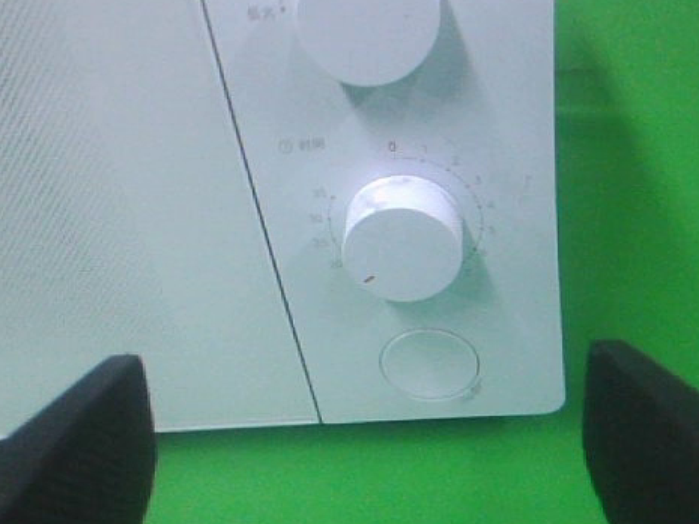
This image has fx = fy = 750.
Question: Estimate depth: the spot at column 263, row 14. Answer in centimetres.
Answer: The depth is 19.6 cm.

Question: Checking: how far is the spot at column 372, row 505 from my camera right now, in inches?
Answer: Roughly 10.8 in from the viewpoint.

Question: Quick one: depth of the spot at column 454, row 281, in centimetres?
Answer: That's 24.9 cm.

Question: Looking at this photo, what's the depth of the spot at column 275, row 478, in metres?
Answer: The spot at column 275, row 478 sits about 0.289 m away.

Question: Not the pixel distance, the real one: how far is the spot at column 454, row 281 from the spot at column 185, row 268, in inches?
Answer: They're about 3.5 in apart.

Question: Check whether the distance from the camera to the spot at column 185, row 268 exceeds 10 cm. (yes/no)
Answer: yes

